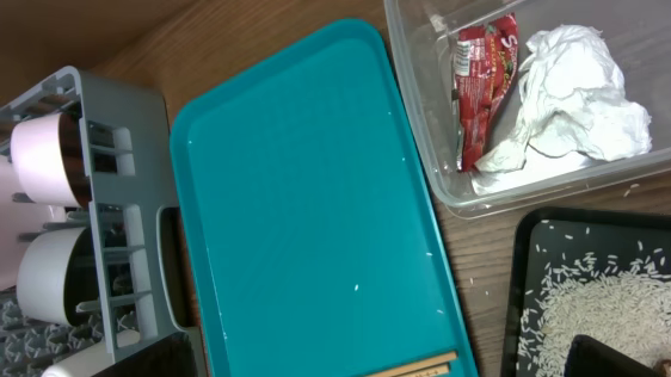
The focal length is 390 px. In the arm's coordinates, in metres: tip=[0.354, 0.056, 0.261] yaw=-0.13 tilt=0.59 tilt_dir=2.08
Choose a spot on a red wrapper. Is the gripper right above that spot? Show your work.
Red wrapper: at (486, 43)
Spot straight below the gripper: (492, 263)
Offset right in the image ≈ -0.001 m
Offset up in the image ≈ 0.190 m
Image right, in the arm's axes = (cos(yaw), sin(yaw)) = (cos(-0.13), sin(-0.13)) = (0.992, -0.130)
Image up, in the arm's axes = (-sin(yaw), cos(yaw)) = (0.130, 0.992)
Move = offset right · image right + offset up · image up = -0.001 · (0.992, -0.130) + 0.190 · (0.130, 0.992) = (0.024, 0.189) m
Goal = tip + move = (0.354, 0.056) + (0.024, 0.189) = (0.378, 0.245) m
Length of the move = √(0.024² + 0.189²) = 0.191 m
Lined up (within 0.02 m)? 0.191 ≥ 0.02, so no
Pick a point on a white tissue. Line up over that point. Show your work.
White tissue: at (579, 117)
Spot straight below the gripper: (492, 263)
Offset right in the image ≈ 0.069 m
Offset up in the image ≈ 0.116 m
Image right, in the arm's axes = (cos(yaw), sin(yaw)) = (cos(-0.13), sin(-0.13)) = (0.992, -0.130)
Image up, in the arm's axes = (-sin(yaw), cos(yaw)) = (0.130, 0.992)
Move = offset right · image right + offset up · image up = 0.069 · (0.992, -0.130) + 0.116 · (0.130, 0.992) = (0.084, 0.106) m
Goal = tip + move = (0.354, 0.056) + (0.084, 0.106) = (0.438, 0.162) m
Length of the move = √(0.084² + 0.106²) = 0.135 m
Lined up before moving (within 0.02 m)? 0.135 ≥ 0.02, so no
